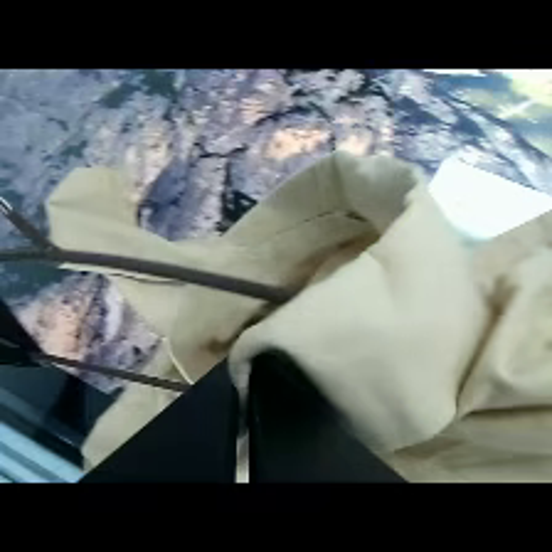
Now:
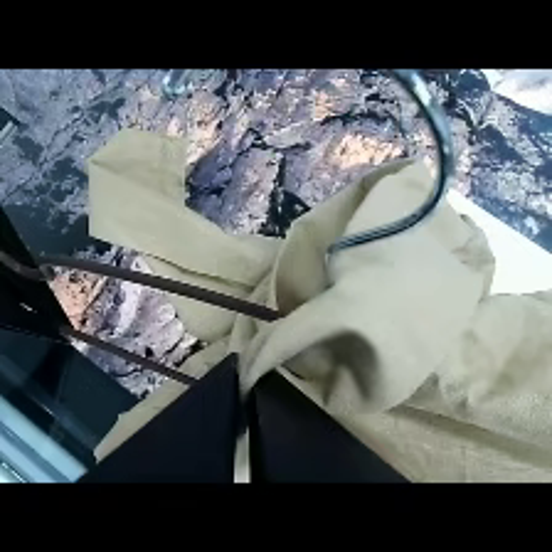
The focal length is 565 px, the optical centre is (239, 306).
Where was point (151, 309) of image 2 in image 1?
[133, 313]
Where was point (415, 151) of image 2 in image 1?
[341, 133]
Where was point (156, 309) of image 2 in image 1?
[137, 313]
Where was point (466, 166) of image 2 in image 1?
[389, 136]
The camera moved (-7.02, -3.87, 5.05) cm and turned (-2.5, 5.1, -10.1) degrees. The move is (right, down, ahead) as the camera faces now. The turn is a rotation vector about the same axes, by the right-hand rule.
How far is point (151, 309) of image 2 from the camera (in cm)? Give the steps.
In image 1: (133, 313)
Lens distortion: small
Corrected for the turn = (133, 313) rotated by (2.5, -5.1, 10.1) degrees = (83, 265)
Shift in x = 83 - 151 = -68 px
Pixels from centre = 83 - 239 = -156 px
Depth = (focal length × move right - pixels from centre × move ahead) / shift = (565 × (-7.02) - (-156) × 5.05) / (-68) = (-3966.3 - (-787.8)) / (-68) = -3178.5 / (-68) = 46.7 cm
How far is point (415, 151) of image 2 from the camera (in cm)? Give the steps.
In image 1: (341, 133)
Lens distortion: small
Corrected for the turn = (341, 133) rotated by (2.5, -5.1, 10.1) degrees = (322, 125)
Shift in x = 322 - 415 = -93 px
Pixels from centre = 322 - 239 = 83 px
Depth = (focal length × move right - pixels from centre × move ahead) / shift = (565 × (-7.02) - 83 × 5.05) / (-93) = (-3966.3 - 419.15) / (-93) = -4385.45 / (-93) = 47.2 cm
